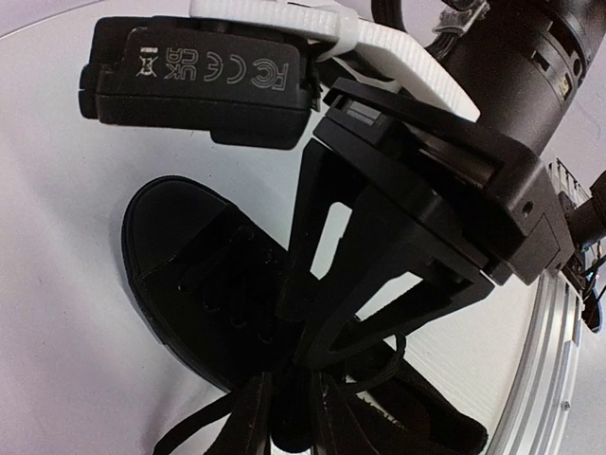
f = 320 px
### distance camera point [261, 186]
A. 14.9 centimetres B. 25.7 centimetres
B.

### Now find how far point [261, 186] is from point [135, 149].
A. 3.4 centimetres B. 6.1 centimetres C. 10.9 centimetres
C.

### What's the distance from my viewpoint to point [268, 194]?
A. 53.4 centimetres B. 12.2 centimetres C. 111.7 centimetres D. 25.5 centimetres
D.

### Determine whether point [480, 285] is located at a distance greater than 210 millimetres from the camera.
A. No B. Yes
A.

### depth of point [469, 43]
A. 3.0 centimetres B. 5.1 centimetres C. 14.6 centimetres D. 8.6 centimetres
D.

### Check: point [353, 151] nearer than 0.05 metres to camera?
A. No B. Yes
A.

